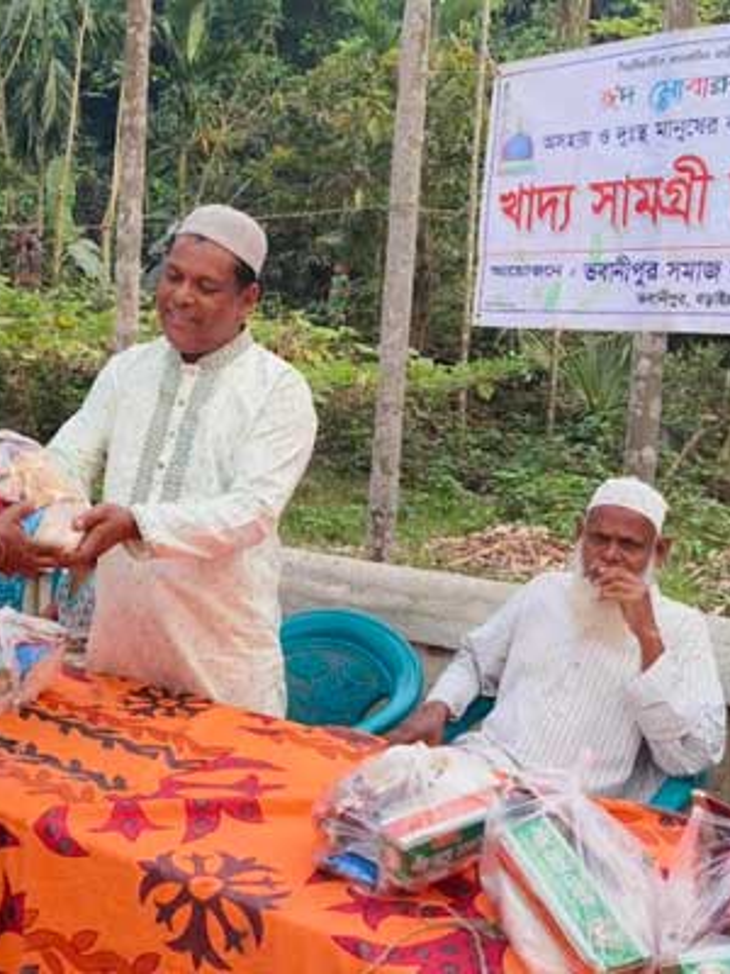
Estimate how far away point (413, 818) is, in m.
1.610
